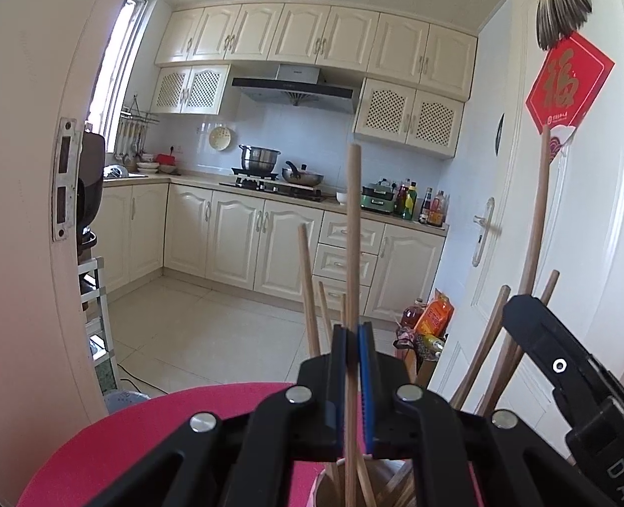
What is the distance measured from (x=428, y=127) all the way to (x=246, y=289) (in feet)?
5.92

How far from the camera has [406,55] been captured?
1814 mm

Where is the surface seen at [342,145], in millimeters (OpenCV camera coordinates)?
(231, -873, 2366)

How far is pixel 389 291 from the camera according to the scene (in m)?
2.06

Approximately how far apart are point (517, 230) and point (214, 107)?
7.737ft

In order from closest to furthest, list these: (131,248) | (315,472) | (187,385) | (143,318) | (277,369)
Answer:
1. (315,472)
2. (187,385)
3. (277,369)
4. (143,318)
5. (131,248)

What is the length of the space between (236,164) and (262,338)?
1547 millimetres

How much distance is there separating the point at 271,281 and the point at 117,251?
1127 mm

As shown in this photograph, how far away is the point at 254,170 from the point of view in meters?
2.28

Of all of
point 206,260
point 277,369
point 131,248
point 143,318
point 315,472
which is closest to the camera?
point 315,472

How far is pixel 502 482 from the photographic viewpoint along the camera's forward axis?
45 millimetres

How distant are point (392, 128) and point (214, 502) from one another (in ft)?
7.58

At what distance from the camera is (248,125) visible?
2.48m

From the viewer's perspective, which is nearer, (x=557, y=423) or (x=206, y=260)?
(x=557, y=423)

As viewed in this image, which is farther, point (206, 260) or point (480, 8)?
point (206, 260)

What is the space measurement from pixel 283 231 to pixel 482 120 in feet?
4.85

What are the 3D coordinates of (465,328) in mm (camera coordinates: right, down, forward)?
(533, 266, 958)

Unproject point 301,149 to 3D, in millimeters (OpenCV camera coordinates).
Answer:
(-103, -852, 2439)

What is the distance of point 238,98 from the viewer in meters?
2.43

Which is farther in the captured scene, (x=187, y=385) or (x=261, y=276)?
(x=261, y=276)

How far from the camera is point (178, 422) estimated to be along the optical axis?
28.2 centimetres

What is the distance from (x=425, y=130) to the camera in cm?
201.7

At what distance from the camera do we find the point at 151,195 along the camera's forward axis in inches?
78.37
